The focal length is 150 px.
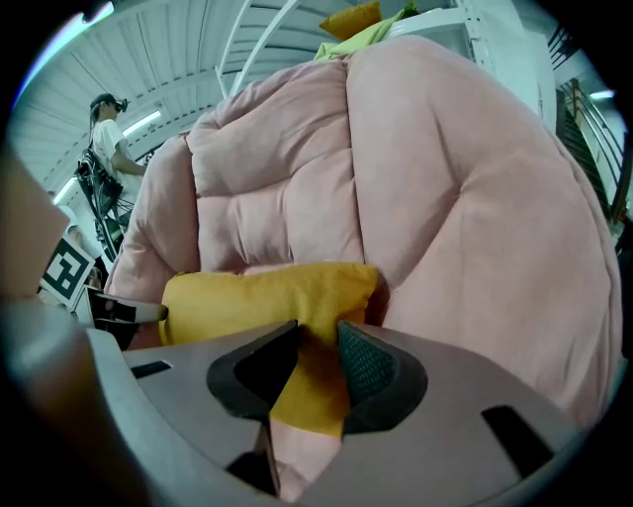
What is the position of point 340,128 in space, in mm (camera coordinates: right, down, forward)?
(33, -176, 178)

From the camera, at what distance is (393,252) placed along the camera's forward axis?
5.19 inches

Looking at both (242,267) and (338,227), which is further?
(242,267)

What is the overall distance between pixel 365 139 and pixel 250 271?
27.4cm

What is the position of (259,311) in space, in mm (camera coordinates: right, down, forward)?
(-46, 49, 110)

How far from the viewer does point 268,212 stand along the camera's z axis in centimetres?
23.2

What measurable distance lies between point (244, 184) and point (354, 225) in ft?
0.678

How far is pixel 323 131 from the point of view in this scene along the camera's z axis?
0.592 ft

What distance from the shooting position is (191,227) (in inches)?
10.41

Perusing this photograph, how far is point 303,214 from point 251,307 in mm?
140

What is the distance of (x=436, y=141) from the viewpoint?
7.0 centimetres

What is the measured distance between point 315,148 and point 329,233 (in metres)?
0.126

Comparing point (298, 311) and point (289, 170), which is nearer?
point (298, 311)

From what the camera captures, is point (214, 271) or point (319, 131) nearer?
point (319, 131)

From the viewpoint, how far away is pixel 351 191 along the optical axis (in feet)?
0.597

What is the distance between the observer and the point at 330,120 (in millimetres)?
176

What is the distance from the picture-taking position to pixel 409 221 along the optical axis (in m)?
0.110
